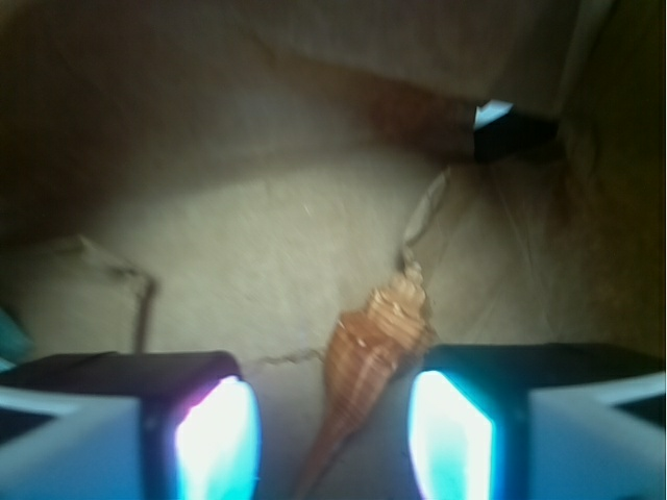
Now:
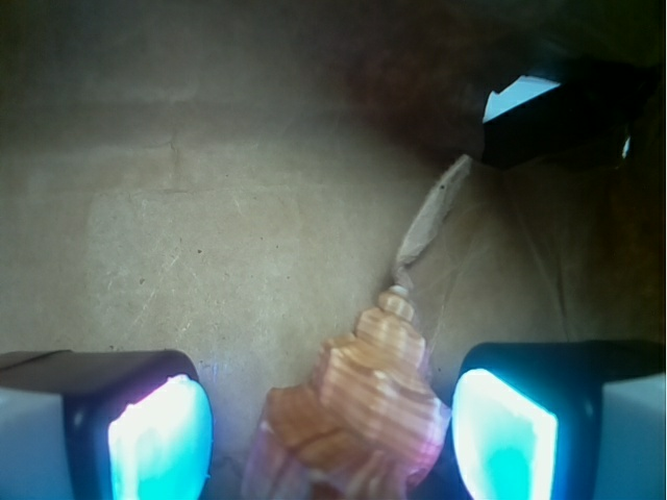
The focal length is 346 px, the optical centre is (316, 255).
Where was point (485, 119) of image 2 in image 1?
[474, 127]
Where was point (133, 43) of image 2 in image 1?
[235, 120]
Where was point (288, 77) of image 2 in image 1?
[330, 123]
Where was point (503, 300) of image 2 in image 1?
[484, 257]
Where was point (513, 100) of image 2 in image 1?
[492, 113]
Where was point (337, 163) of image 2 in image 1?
[367, 175]
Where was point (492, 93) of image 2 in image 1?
[478, 107]
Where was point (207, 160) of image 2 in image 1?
[286, 186]
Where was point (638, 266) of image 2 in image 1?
[588, 229]
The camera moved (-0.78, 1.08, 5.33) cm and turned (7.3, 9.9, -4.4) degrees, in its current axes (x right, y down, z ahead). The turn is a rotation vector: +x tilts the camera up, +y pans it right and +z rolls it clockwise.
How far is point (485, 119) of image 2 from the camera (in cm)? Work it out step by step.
Match in image 1: (474, 127)
Lens distortion: small
Without the rotation = (474, 127) rotated by (-7.3, -9.9, 4.4) degrees = (409, 190)
Parallax in x = 409 − 485 = -76 px
Pixels from centre = 409 − 316 = 93 px
Depth = (focal length × move right − pixels from centre × move ahead) ÷ parallax = (346 × (-0.78) − 93 × 5.33) ÷ (-76) = (-269.88 − 495.69) ÷ (-76) = -765.57 ÷ (-76) = 10.1 cm
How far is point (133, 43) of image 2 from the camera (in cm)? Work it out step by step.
Match in image 1: (235, 120)
Lens distortion: too large to triangulate
Depth by eye ≈ 7.4 cm
